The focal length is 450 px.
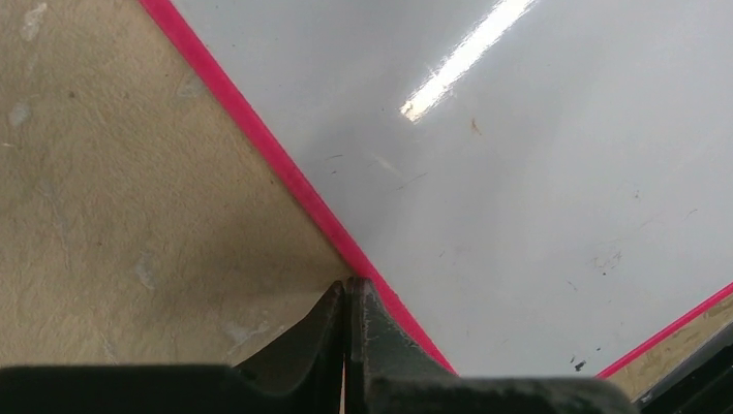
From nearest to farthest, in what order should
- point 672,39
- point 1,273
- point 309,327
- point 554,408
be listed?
point 554,408, point 309,327, point 1,273, point 672,39

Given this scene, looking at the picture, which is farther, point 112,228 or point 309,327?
point 112,228

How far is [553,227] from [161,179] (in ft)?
0.438

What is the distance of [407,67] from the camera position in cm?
12.5

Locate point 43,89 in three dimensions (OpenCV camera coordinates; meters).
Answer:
(-0.077, -0.028, 0.107)

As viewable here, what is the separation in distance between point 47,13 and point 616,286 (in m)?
0.214

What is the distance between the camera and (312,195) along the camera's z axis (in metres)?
0.134

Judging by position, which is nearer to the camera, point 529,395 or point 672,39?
point 529,395

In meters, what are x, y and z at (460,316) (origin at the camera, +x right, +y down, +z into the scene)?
(0.037, 0.043, 0.171)

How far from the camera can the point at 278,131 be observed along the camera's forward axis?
0.406 ft

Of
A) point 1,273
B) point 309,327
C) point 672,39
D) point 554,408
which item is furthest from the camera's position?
point 672,39

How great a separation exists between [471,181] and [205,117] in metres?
0.084

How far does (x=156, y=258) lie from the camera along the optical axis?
0.131 meters

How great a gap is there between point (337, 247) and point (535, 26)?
0.090 m

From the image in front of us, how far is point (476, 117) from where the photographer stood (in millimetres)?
137

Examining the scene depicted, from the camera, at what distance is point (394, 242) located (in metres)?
0.149

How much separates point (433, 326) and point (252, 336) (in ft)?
0.221

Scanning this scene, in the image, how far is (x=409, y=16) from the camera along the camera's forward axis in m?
0.120

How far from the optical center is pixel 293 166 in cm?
12.9

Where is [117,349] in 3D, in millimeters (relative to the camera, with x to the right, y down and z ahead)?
(-79, 45, 141)

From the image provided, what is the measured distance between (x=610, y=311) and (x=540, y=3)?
138 mm

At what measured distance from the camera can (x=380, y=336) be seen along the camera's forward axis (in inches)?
3.78

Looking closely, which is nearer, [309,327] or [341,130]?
[309,327]
